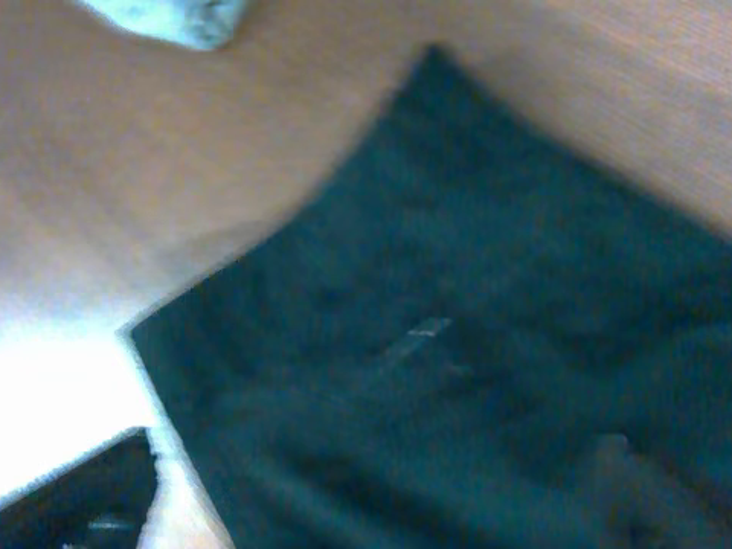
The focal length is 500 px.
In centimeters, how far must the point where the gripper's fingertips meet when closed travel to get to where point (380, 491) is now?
16.6

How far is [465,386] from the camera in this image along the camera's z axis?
0.241 m

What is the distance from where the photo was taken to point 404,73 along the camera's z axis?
27.8cm

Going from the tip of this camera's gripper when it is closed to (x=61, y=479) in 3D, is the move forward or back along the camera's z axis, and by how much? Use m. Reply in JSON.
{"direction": "back", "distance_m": 0.025}

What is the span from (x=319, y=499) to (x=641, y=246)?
0.200 m

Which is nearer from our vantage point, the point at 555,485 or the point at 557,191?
the point at 555,485

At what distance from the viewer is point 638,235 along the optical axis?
231 mm

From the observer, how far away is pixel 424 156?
26.6cm

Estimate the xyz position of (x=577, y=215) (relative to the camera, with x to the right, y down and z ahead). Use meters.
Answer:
(0.104, -0.029, 0.240)

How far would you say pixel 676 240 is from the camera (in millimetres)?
226

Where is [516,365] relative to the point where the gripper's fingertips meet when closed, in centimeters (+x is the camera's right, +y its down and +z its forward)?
(7.1, 0.9, 14.2)

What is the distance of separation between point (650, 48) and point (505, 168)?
0.305ft

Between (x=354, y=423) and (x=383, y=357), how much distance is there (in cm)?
3.6

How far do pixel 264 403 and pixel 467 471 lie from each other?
0.111 m

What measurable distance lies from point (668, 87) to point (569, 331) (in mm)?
130

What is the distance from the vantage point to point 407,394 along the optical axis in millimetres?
248

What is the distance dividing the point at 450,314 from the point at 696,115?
5.99 inches

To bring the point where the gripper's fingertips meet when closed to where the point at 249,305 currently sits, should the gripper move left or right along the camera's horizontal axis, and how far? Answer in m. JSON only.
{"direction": "left", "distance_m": 0.067}

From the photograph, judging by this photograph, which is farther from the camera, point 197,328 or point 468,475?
point 197,328

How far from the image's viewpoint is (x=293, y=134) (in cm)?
29.1

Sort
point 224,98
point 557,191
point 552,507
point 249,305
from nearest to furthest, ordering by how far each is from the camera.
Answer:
point 552,507 < point 557,191 < point 249,305 < point 224,98

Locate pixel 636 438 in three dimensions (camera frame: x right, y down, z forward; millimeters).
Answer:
(121, 73, 218)

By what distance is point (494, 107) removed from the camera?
0.854ft

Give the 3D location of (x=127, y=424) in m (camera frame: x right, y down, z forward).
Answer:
(-0.138, 0.087, 0.288)

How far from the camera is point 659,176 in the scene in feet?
0.763

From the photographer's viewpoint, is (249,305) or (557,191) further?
(249,305)

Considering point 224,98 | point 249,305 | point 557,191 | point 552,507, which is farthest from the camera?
point 224,98
